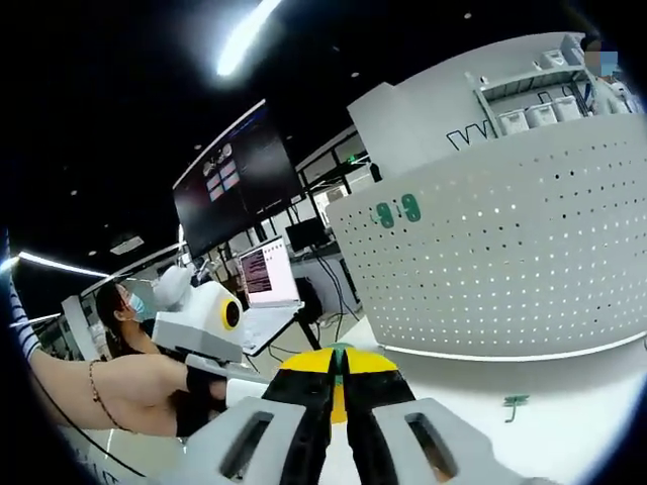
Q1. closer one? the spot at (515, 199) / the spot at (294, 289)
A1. The spot at (515, 199).

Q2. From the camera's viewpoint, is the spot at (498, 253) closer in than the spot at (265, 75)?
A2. Yes.

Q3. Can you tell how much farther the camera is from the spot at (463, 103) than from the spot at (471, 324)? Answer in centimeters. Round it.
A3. 154 cm.

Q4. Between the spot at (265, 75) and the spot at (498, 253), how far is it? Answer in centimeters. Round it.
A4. 260 cm.

